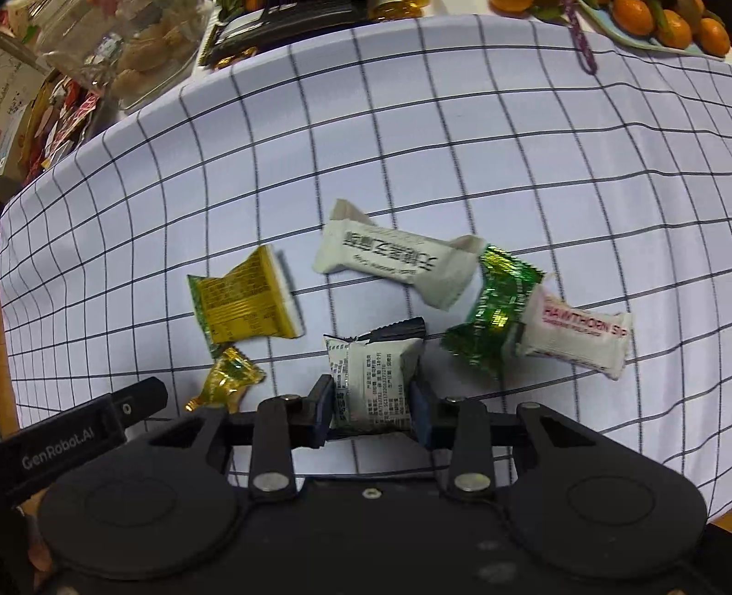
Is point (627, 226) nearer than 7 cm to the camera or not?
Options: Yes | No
No

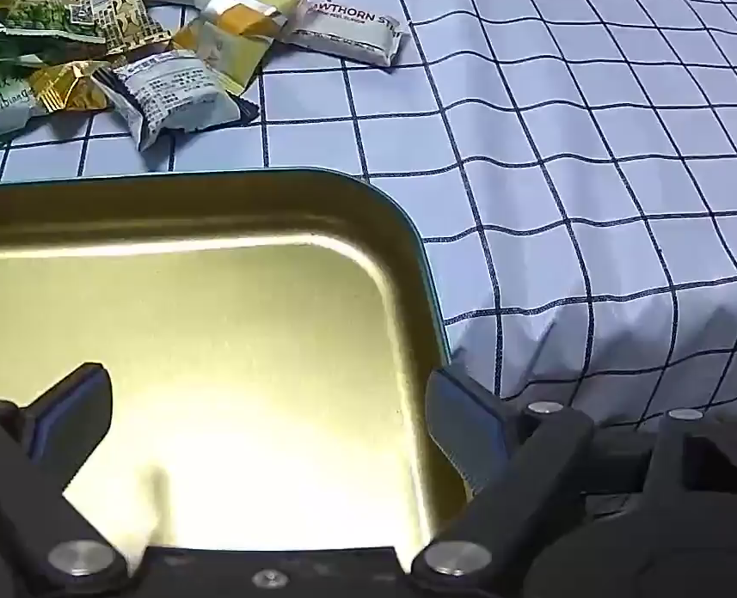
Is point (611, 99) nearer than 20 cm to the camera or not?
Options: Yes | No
No

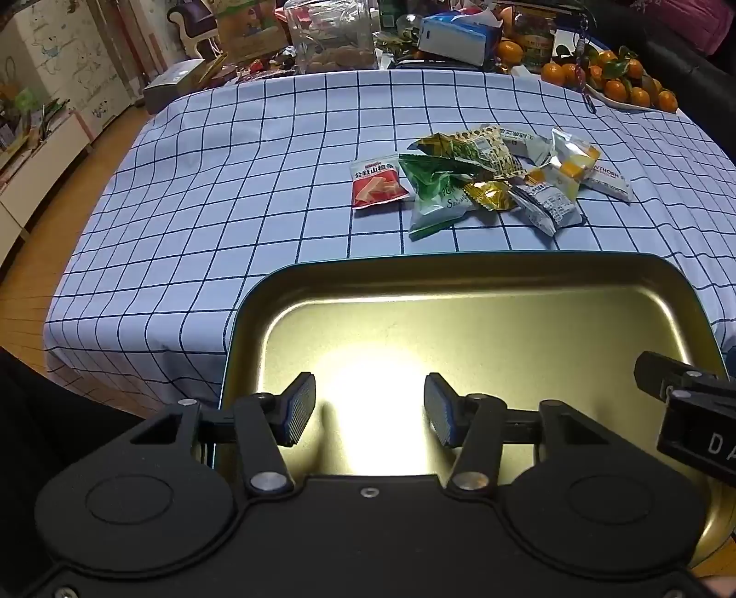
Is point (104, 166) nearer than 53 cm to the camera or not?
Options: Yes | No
No

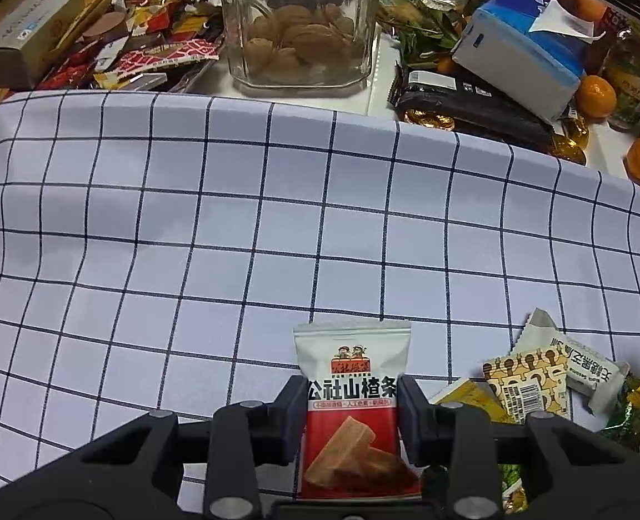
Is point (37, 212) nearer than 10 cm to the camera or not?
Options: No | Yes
No

